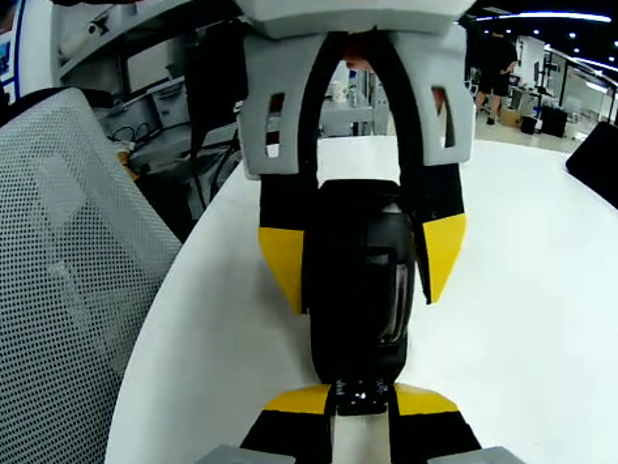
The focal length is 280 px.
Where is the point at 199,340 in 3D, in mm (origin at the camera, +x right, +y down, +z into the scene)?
(-74, 68, 161)

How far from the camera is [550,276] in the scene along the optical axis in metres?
0.157

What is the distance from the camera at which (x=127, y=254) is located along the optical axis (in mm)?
204

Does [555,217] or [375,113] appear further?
[375,113]

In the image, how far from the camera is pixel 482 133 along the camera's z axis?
9.756ft

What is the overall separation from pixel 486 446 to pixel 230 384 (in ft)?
0.454

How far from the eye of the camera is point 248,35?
90 millimetres

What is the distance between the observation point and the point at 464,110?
0.303 feet

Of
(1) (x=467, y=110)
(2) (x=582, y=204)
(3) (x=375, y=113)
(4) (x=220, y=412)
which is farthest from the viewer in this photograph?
(3) (x=375, y=113)

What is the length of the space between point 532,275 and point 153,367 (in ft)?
0.928

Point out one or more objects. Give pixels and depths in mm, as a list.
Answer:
- case (361,279): 98 mm

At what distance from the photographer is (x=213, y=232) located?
10.33 inches

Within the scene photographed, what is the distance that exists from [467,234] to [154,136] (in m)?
1.418

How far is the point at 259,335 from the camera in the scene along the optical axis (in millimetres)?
160

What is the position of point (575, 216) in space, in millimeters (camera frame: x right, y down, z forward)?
(314, -28, 217)

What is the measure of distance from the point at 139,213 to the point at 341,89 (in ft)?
3.280

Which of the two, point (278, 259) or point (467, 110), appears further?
point (278, 259)

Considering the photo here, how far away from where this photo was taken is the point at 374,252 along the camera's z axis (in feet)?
0.316
